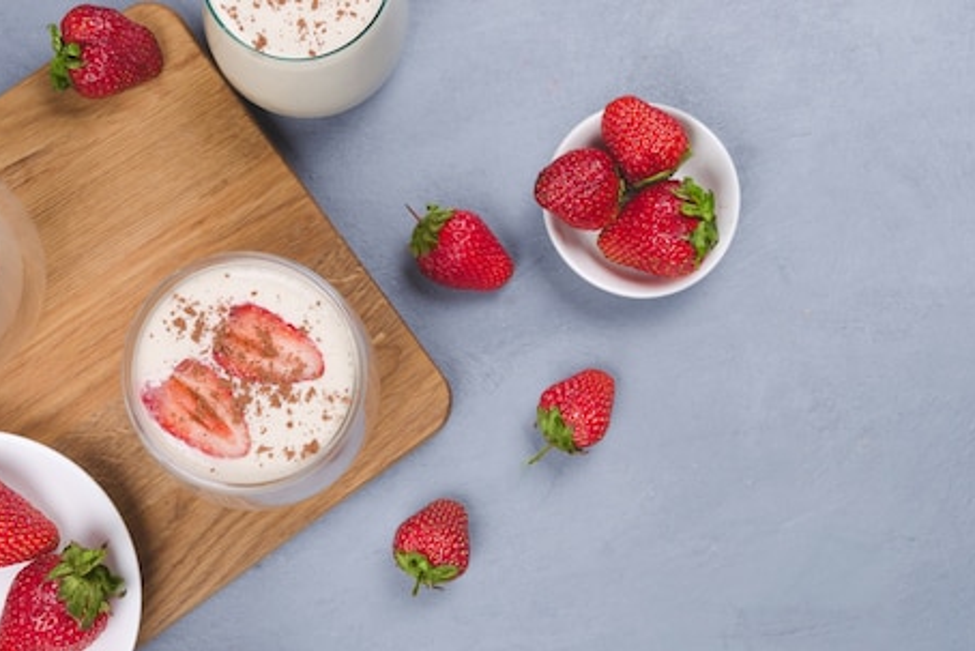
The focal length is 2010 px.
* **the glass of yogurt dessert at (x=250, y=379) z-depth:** 66.7 cm
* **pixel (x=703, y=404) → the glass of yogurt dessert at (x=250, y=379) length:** 20.0 cm
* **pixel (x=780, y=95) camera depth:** 78.1 cm
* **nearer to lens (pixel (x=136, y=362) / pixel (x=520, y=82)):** pixel (x=136, y=362)
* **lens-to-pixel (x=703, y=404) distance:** 78.1 cm
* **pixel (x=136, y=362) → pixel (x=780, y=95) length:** 27.9 cm
